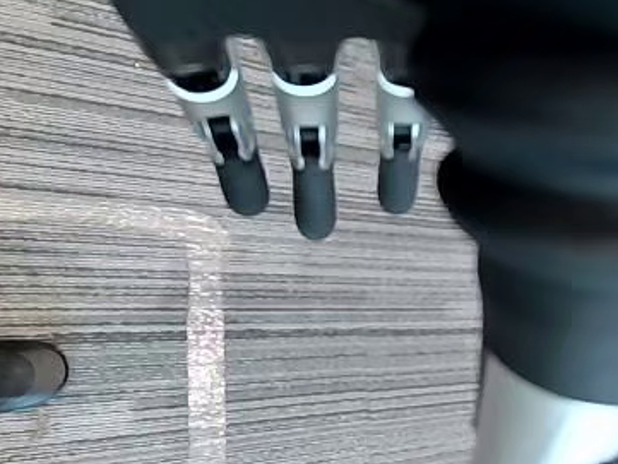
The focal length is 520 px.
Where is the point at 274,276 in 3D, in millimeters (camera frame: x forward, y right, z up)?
(645, -40, -56)

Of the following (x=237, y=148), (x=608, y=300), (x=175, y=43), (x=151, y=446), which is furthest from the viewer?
(x=151, y=446)

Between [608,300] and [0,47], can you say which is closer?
[608,300]

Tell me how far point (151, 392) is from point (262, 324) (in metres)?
0.145

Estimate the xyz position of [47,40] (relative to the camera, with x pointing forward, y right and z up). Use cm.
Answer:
(59.6, -26.0, 18.7)

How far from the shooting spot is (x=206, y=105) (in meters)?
0.129

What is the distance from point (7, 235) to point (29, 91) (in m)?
0.146

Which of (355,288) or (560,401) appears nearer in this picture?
(560,401)

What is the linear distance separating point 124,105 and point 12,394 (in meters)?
0.317

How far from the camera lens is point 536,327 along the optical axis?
5.7 cm

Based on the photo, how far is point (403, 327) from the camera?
0.704m

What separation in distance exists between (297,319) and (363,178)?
221mm

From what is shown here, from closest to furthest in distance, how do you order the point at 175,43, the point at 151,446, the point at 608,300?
the point at 608,300
the point at 175,43
the point at 151,446

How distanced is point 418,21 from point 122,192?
568 millimetres

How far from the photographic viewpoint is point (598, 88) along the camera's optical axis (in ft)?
0.151

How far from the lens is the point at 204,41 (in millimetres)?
83

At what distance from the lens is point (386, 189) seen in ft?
0.578

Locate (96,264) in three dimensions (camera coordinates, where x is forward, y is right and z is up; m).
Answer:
(0.568, -0.217, -0.037)

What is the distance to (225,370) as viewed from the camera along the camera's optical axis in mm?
594

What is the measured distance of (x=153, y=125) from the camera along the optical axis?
0.624 metres

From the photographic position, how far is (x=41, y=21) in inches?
23.56

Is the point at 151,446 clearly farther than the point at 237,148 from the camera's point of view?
Yes

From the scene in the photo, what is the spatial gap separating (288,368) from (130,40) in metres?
0.406
